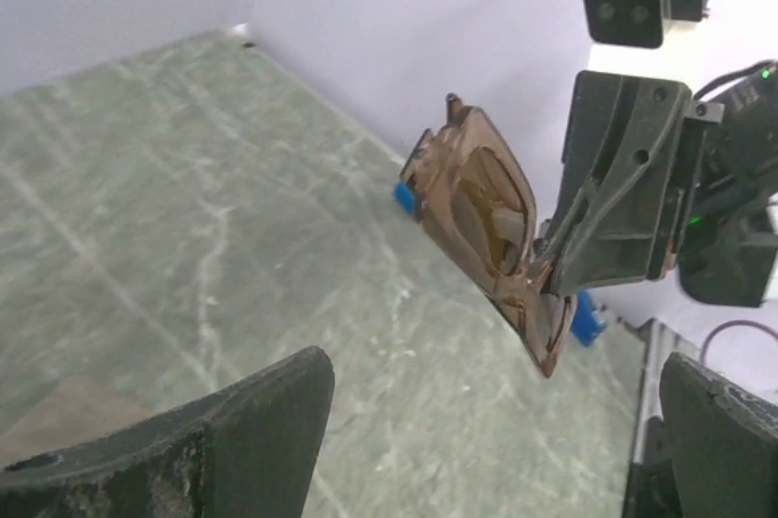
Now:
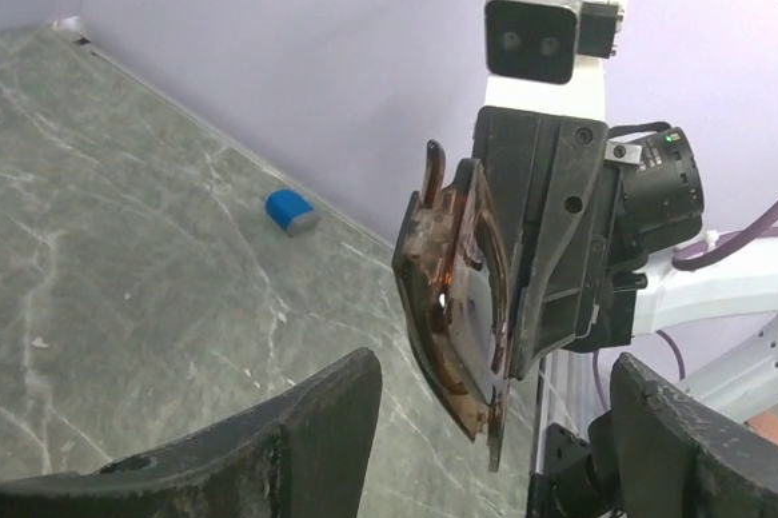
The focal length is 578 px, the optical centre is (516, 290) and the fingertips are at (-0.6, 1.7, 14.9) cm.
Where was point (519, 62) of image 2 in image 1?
[615, 30]
